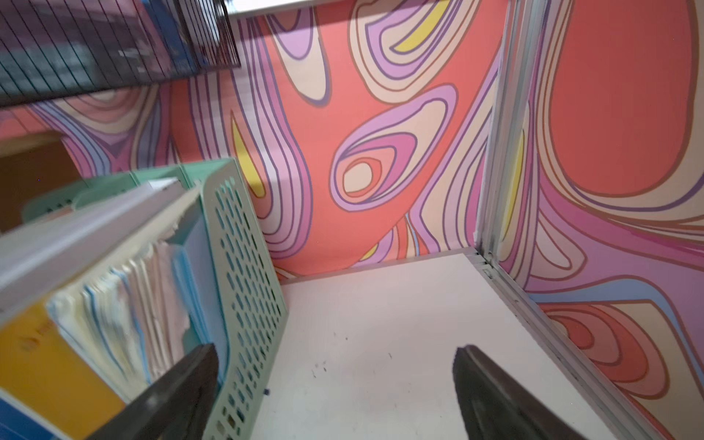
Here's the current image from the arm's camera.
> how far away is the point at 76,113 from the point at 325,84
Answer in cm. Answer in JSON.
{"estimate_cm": 41.8}
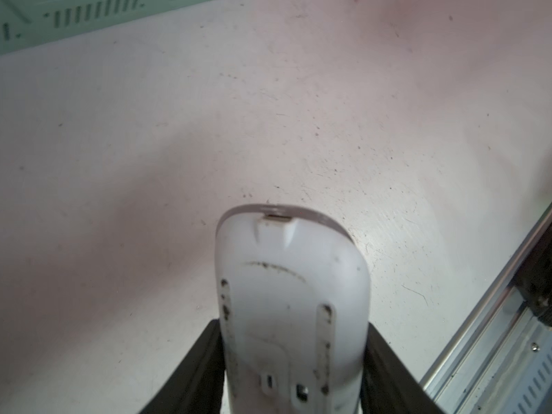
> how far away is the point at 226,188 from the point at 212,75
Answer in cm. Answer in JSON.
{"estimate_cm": 9.0}
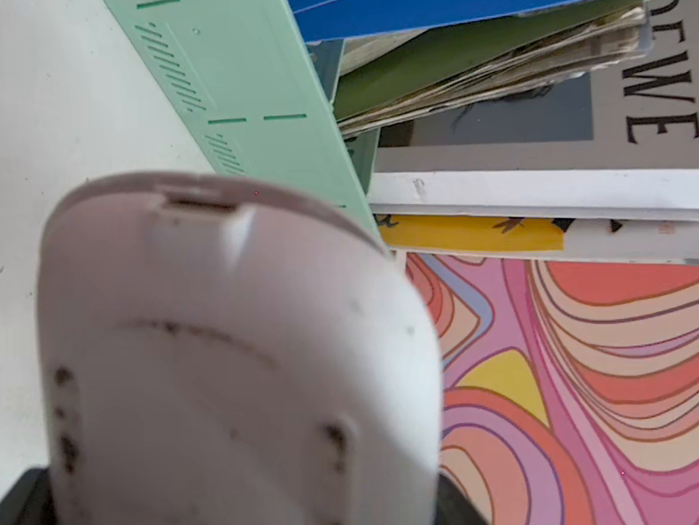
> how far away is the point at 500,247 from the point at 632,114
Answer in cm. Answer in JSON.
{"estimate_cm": 10.1}
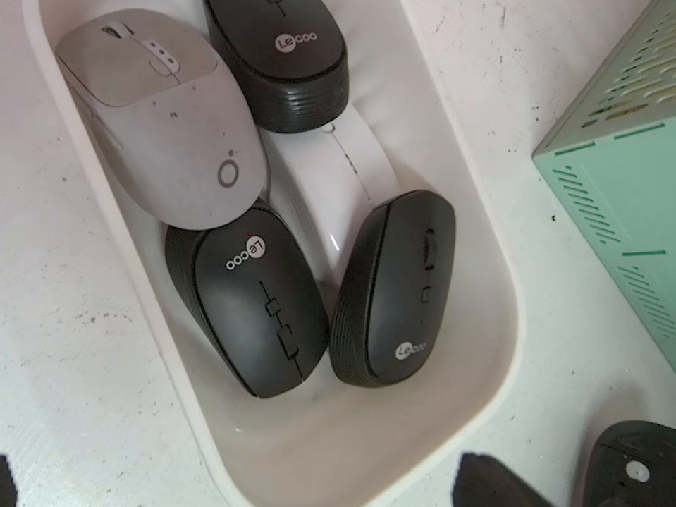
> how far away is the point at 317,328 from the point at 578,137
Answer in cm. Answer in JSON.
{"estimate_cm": 21.2}
